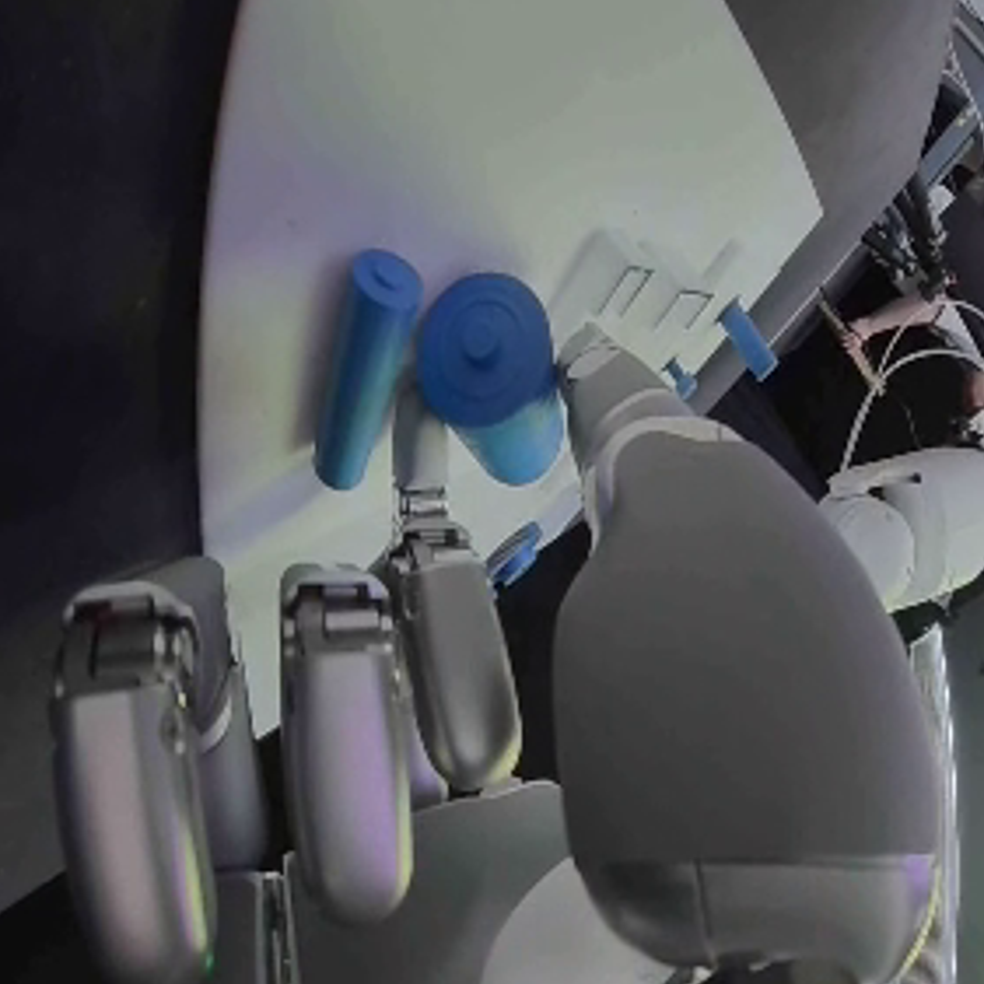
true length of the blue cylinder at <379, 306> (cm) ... 4.7
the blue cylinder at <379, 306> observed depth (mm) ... 77
